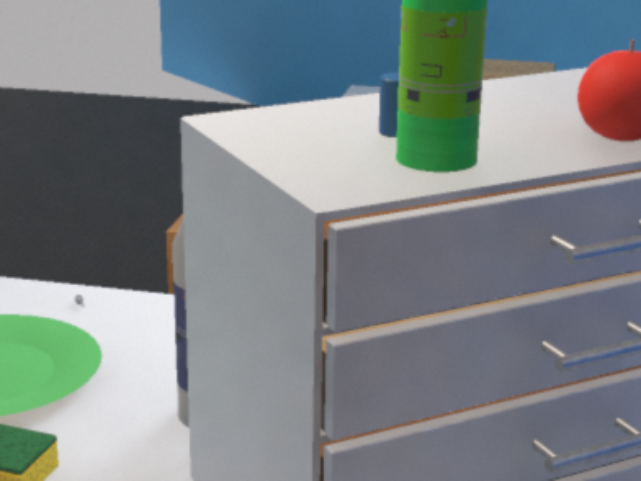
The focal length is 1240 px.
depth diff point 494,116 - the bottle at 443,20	0.178 m
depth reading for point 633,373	0.988 m
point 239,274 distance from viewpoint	0.949 m
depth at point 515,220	0.872 m
